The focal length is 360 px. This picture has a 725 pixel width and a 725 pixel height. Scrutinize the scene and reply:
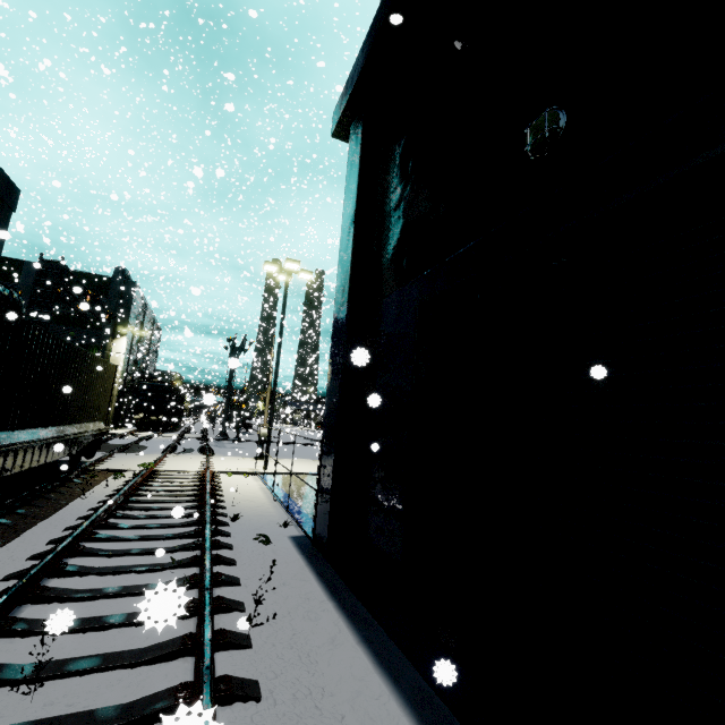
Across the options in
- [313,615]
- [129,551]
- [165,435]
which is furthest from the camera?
[165,435]

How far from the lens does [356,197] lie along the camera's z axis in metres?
8.09

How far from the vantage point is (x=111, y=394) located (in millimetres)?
15469

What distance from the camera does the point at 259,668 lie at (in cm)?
359

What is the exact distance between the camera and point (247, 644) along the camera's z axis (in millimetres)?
3877

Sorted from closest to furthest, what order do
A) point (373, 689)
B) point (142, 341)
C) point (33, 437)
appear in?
point (373, 689) → point (33, 437) → point (142, 341)

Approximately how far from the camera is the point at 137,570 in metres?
5.46

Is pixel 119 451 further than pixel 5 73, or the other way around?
pixel 119 451

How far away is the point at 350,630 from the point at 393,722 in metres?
1.45

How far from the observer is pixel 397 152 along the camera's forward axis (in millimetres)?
7570

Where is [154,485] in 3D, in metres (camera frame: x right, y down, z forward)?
(-6.63, 3.92, 11.55)

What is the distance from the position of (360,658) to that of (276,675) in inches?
38.1

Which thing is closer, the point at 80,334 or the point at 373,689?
the point at 373,689

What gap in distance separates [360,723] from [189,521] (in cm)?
605

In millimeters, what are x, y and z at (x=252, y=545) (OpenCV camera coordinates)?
(-2183, 3616, 7164)

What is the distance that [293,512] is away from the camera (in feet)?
32.7

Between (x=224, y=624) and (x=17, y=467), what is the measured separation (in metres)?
7.36

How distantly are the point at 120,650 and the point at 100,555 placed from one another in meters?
2.96

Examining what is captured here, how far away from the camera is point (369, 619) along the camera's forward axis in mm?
4859

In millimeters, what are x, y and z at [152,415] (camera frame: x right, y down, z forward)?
(-20887, 5236, 36031)

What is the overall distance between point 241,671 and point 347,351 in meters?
5.19

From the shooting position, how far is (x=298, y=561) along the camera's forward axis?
21.8 ft

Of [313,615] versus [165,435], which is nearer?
[313,615]
